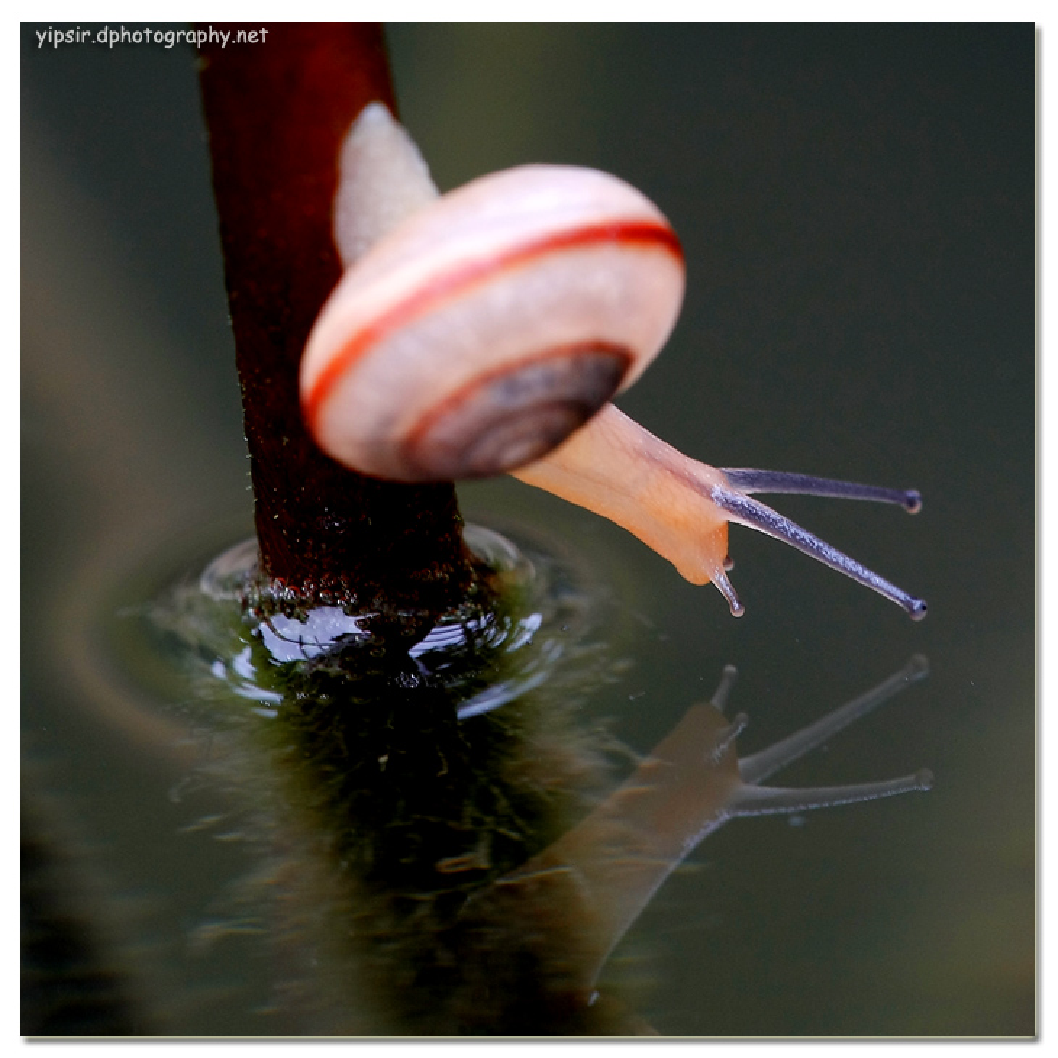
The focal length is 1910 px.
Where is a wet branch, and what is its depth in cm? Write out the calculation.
Location: (283, 302)
Endpoints: (257, 28), (361, 606)
Size in pixels = sqrt((361 - 257)^2 + (606 - 28)^2) = 587 px
Real size: about 2.3 cm
Distance from the camera = focal length * real size / size in pixels = 1910 * 2.3 / 587 = 7.5 cm
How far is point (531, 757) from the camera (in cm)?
7.8
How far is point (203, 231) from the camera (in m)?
0.11
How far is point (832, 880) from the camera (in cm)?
7.2
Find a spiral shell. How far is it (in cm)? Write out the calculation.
Location: (490, 325)
Endpoints: (313, 432), (664, 218)
Size in pixels = sqrt((664 - 313)^2 + (432 - 218)^2) = 411 px
Real size: about 1.4 cm
Distance from the camera = focal length * real size / size in pixels = 1910 * 1.4 / 411 = 6.5 cm
